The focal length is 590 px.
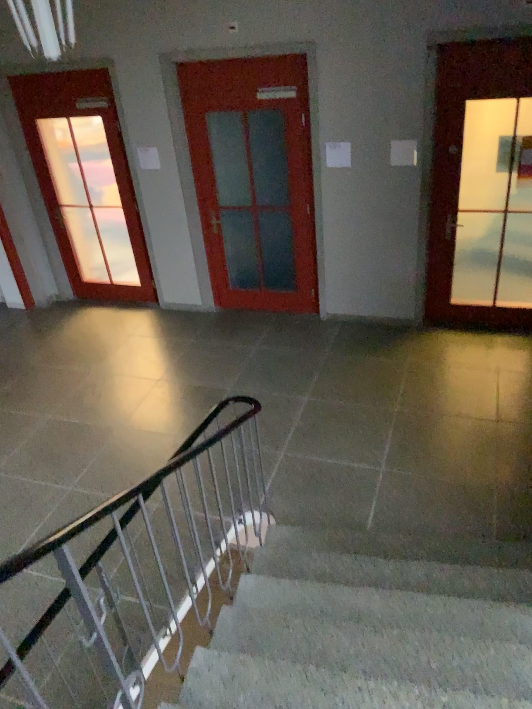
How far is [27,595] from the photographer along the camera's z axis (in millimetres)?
3365

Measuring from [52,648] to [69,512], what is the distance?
1036mm

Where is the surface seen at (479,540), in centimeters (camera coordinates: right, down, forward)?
(122, 110, 336)

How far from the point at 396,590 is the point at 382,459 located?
1.44 meters

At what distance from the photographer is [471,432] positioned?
4301 mm

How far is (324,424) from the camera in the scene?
15.0 feet

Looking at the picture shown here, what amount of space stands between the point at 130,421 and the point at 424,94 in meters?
3.47

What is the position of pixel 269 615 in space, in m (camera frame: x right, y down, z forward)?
(0.02, 1.19, 2.62)

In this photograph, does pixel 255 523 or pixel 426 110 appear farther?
pixel 426 110

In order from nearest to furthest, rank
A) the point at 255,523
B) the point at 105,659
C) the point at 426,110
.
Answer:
the point at 105,659
the point at 255,523
the point at 426,110

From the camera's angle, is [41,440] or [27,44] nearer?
[27,44]

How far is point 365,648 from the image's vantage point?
93.2 inches

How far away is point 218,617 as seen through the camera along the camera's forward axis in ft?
8.42

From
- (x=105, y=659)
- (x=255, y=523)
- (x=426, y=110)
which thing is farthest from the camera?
(x=426, y=110)

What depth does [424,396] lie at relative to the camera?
15.6 feet

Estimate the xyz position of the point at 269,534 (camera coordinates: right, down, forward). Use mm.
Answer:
(23, 1083, 3395)

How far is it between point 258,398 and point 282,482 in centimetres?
98

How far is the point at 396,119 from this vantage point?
4715 millimetres

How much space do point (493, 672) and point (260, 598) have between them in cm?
102

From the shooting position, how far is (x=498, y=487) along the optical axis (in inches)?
150

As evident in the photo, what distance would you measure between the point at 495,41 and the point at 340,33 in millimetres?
1145

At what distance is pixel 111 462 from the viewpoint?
14.3ft

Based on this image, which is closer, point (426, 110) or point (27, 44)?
point (27, 44)
